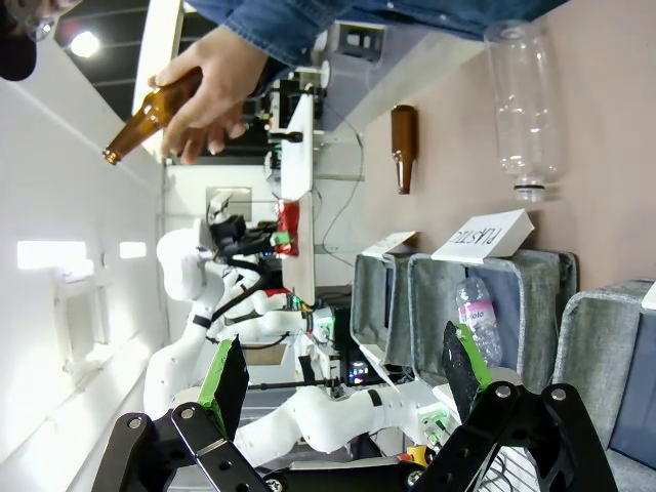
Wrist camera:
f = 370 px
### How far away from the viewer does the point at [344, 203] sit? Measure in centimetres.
I'd say 296.6 cm.

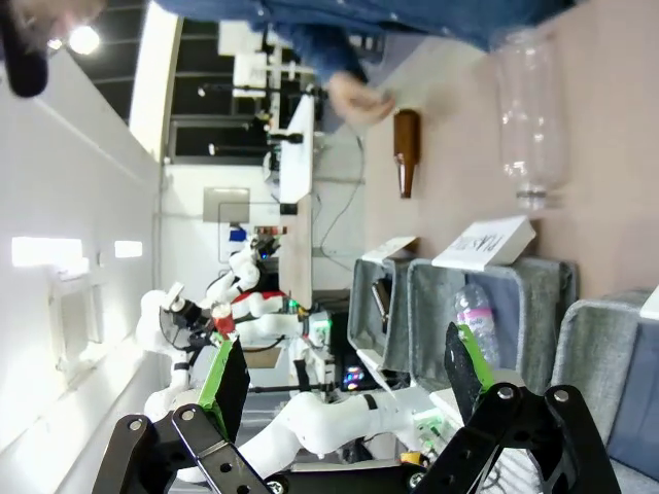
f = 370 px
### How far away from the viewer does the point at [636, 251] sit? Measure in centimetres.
I'd say 30.2 cm.

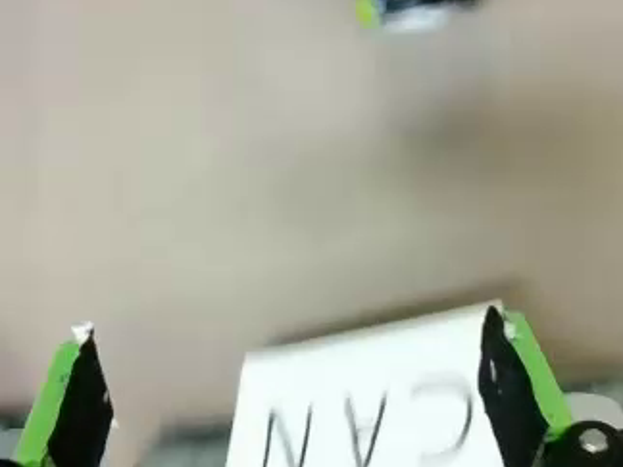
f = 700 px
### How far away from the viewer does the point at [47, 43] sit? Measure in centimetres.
I'd say 33.6 cm.

